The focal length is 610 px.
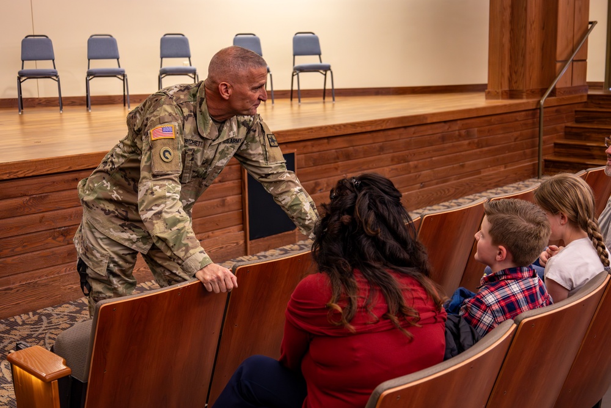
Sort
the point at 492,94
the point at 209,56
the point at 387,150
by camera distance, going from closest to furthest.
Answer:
the point at 387,150, the point at 492,94, the point at 209,56

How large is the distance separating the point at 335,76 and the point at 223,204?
5.87m

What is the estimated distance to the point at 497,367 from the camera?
129cm

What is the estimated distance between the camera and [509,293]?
165 centimetres

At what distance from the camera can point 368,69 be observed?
9586 millimetres

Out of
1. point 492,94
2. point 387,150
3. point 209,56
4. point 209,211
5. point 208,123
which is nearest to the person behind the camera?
point 208,123

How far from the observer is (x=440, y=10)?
977 centimetres

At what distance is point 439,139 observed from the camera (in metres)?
5.55

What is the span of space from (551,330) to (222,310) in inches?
33.7

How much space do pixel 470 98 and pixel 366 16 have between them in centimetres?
245

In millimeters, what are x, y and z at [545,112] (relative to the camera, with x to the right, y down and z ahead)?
(2643, -1001, 6699)

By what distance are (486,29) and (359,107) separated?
4.69 m

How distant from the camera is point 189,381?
170 centimetres

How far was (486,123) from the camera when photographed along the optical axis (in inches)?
237

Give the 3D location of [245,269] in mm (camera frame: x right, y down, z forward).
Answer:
(-166, 182, 1697)

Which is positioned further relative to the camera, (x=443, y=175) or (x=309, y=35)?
(x=309, y=35)

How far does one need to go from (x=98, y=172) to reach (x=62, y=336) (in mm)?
634

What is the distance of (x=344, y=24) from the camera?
941 cm

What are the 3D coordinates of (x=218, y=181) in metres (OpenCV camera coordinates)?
(-0.57, -0.14, 3.96)

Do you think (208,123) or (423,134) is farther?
(423,134)

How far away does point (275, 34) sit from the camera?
909cm

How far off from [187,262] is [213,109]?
569mm

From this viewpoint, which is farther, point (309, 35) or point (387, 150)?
point (309, 35)
